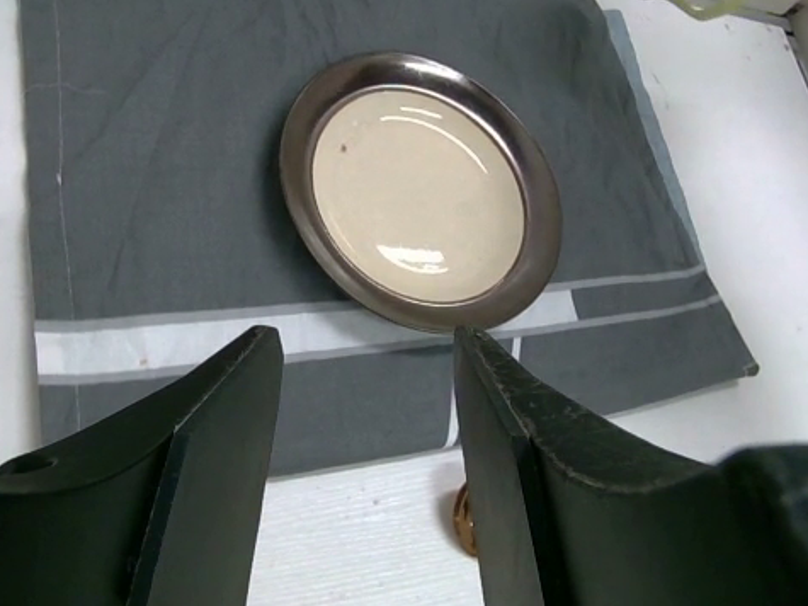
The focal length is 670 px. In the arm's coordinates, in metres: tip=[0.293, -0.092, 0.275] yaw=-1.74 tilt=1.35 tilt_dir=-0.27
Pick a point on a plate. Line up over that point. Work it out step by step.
Plate: at (421, 188)
Spot straight below the gripper: (197, 481)
Offset right in the image ≈ 0.137 m
Offset up in the image ≈ 0.213 m
Image right, in the arm's axes = (cos(yaw), sin(yaw)) = (cos(-1.74), sin(-1.74)) = (-0.168, -0.986)
Image up, in the arm's axes = (-sin(yaw), cos(yaw)) = (0.986, -0.168)
Move = offset right × image right + offset up × image up = 0.137 × (-0.168, -0.986) + 0.213 × (0.986, -0.168) = (0.187, -0.171) m
Goal = tip + move = (0.293, -0.092) + (0.187, -0.171) = (0.480, -0.263) m
Distance to move = √(0.187² + (-0.171)²) = 0.253 m
Lined up to begin with (within 0.02 m)? 0.253 ≥ 0.02, so no
